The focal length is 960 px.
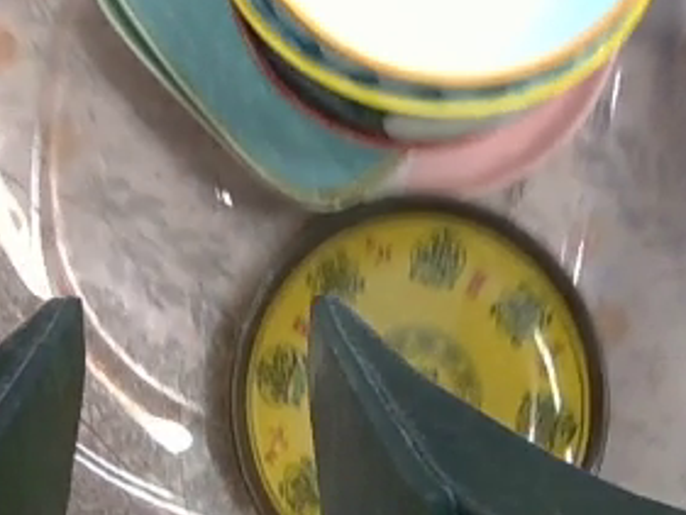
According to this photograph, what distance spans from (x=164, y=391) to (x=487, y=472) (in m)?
0.278

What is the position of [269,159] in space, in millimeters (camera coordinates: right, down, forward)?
(-26, -34, 327)

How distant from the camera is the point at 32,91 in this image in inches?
13.42

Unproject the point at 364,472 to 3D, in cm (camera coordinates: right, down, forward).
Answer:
(0.2, 2.2, 10.4)

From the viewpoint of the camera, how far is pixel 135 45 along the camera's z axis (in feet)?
1.033

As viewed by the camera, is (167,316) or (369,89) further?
(167,316)

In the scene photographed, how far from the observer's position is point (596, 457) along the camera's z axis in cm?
40.0

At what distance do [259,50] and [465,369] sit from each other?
0.543 ft

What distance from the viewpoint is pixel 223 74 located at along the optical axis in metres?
0.328

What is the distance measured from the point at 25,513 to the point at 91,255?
0.249 m

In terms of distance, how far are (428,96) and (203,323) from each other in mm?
149

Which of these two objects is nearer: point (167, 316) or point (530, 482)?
point (530, 482)

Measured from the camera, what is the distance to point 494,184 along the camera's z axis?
1.290ft

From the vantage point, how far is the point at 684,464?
42.4 cm

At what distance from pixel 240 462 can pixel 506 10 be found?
18.4cm

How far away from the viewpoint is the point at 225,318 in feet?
1.183

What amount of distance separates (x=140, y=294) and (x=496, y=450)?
273 millimetres

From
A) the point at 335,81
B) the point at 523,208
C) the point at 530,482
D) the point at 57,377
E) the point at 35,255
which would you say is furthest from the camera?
the point at 523,208

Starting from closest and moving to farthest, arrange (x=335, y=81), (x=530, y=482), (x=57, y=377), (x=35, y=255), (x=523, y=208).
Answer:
1. (x=530, y=482)
2. (x=57, y=377)
3. (x=335, y=81)
4. (x=35, y=255)
5. (x=523, y=208)

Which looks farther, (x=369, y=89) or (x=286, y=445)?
(x=286, y=445)

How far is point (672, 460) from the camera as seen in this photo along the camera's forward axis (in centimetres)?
42.2

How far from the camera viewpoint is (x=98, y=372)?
34.2 centimetres

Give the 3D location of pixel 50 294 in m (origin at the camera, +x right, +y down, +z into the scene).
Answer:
(-0.106, 0.013, 0.338)
